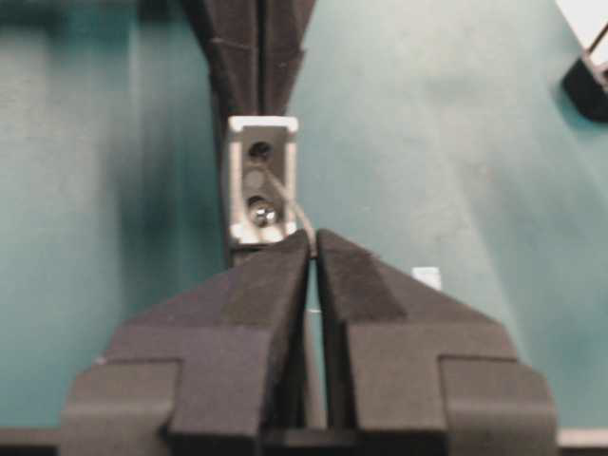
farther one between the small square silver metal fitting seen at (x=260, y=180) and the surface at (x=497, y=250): the surface at (x=497, y=250)
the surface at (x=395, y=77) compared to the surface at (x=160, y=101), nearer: the surface at (x=160, y=101)
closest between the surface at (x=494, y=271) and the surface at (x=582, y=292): the surface at (x=494, y=271)
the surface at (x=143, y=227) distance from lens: 214 millimeters
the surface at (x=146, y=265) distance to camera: 139 millimeters
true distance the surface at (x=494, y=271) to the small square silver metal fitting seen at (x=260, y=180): 82 millimeters
